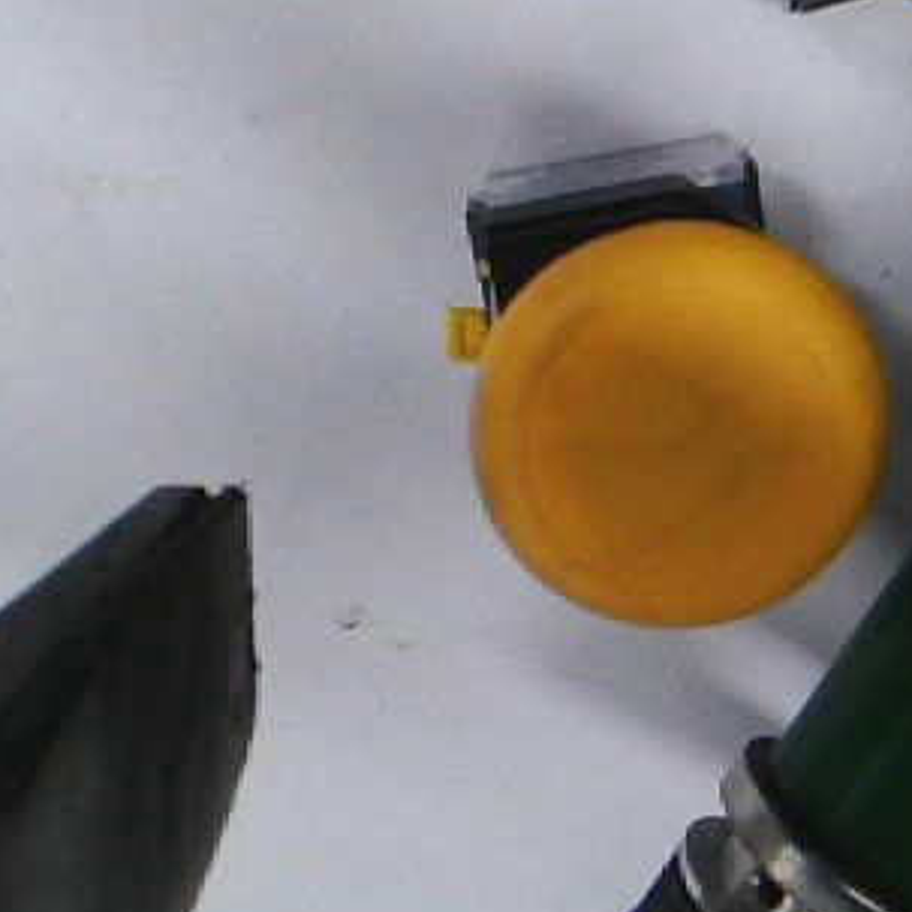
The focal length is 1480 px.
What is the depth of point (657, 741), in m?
0.221
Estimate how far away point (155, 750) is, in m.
0.096
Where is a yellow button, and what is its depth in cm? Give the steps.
Pixel: (678, 395)
Edges: (474, 424), (883, 424)
Size in the image = 883 - 474 = 409 px
Physical size ≈ 3.7 cm
Distance from the camera = focal length × physical size / size in the image = 1480 × 3.7 / 409 = 13.4 cm
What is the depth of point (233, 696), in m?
0.112
